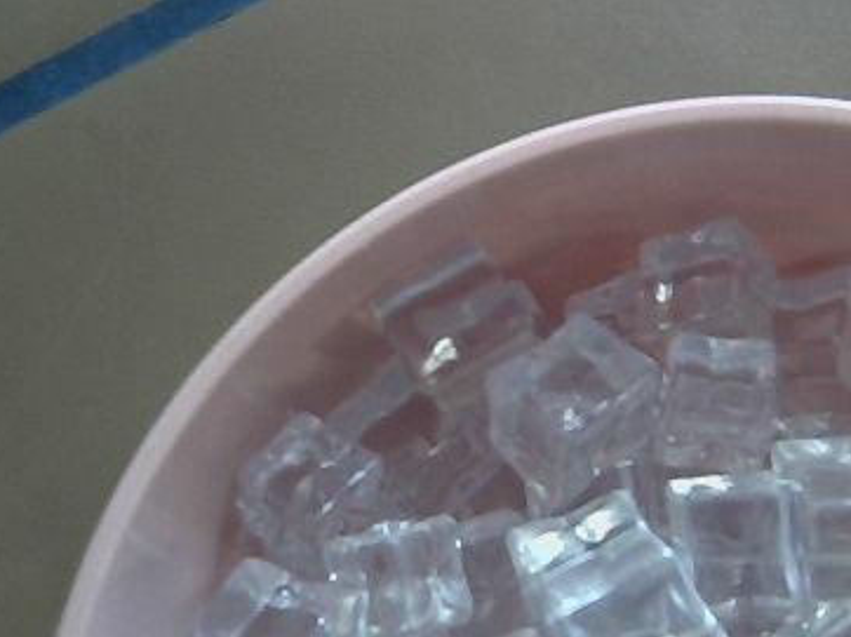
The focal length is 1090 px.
From this photo, how wide is the ice near (577, 398)?
Answer: Close to 31mm.
Depth to the ice near (577, 398), please.
Answer: The ice near (577, 398) sits about 194mm away.
